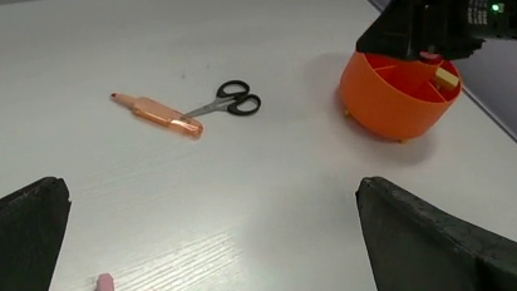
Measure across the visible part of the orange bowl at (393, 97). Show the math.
Physical size ≈ 14.5 cm
Opposite edges: (338, 93), (452, 102)
Apparent size = sqrt((452 - 338)^2 + (102 - 93)^2) = 114 px
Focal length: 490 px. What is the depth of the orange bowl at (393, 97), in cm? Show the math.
Depth = focal length * physical size / apparent size = 490 * 14.5 / 114 = 62.3 cm
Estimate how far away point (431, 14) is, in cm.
43.5
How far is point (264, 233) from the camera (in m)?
0.53
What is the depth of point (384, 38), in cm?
47.4
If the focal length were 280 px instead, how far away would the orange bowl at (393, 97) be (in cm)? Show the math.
Depth = focal length * physical size / apparent size = 280 * 14.5 / 114 = 35.6 cm
